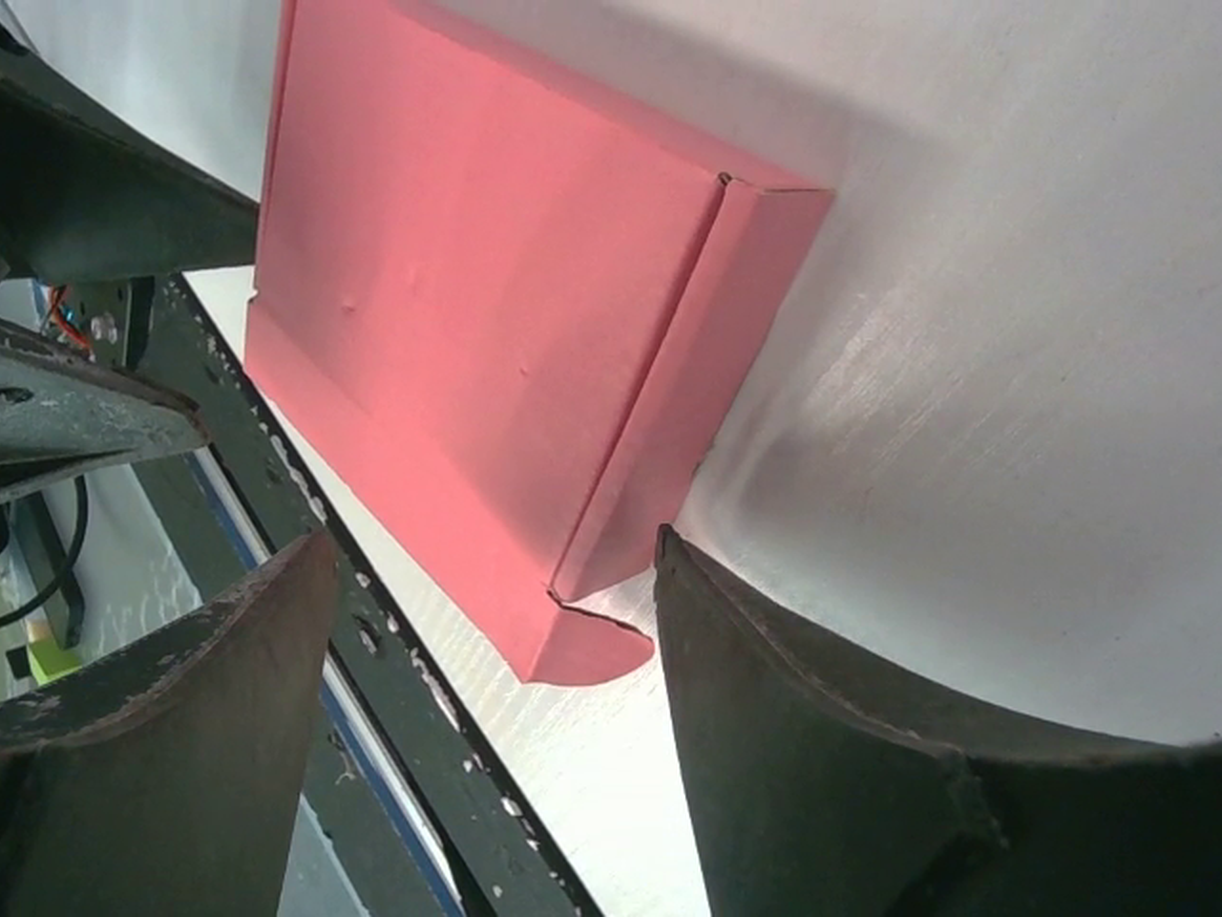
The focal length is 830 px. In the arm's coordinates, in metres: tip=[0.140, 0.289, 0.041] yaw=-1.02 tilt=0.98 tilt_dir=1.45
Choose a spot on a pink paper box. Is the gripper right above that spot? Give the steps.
Pink paper box: at (531, 266)
Spot straight below the gripper: (530, 537)
Error right in the image ≈ -0.002 m
Error up in the image ≈ 0.050 m
Image right, in the arm's axes = (cos(yaw), sin(yaw)) = (cos(-1.02), sin(-1.02)) = (0.523, -0.852)
Image up, in the arm's axes = (-sin(yaw), cos(yaw)) = (0.852, 0.523)
Move = error right × image right + error up × image up = -0.002 × (0.523, -0.852) + 0.050 × (0.852, 0.523) = (0.042, 0.028) m
New position = tip + move = (0.140, 0.289) + (0.042, 0.028) = (0.182, 0.317) m
Length of the move = √(0.042² + 0.028²) = 0.050 m
Lined up (within 0.02 m)? 0.050 ≥ 0.02, so no
